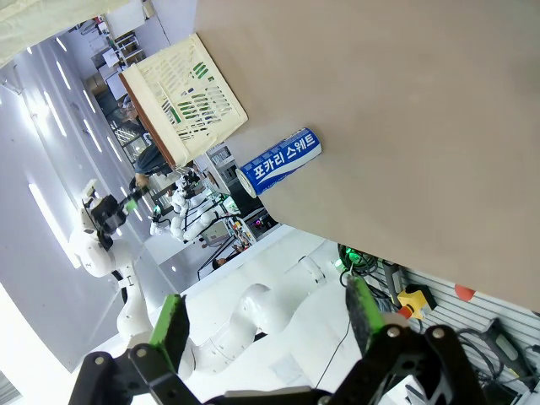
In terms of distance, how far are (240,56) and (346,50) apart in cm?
29.6

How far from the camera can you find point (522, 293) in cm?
23.6

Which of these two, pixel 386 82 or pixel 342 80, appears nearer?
pixel 386 82

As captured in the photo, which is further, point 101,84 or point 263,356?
point 101,84

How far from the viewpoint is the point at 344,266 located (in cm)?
90.8

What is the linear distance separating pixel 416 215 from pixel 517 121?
0.20m

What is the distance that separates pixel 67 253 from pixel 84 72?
466.9cm

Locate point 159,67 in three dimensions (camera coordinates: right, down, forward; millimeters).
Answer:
(-248, -313, 597)

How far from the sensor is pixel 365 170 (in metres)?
0.41

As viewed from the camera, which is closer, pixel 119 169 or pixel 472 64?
pixel 472 64

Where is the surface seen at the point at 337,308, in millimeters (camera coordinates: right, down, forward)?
(532, 783, 2246)

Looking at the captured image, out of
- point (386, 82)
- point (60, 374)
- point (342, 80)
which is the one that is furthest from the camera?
point (60, 374)

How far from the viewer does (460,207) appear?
278 millimetres

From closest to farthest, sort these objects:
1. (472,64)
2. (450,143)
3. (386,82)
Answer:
1. (472,64)
2. (450,143)
3. (386,82)

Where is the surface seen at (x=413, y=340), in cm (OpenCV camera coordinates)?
(5.9, 5.5, 10.7)

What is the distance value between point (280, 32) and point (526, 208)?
1.201 ft

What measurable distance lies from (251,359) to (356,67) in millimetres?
2182

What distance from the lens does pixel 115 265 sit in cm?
83.3

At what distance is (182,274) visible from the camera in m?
7.49

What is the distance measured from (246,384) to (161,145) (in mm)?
2067

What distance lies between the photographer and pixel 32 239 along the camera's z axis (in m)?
2.42

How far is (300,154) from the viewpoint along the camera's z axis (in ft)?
1.51

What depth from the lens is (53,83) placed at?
5.12 m
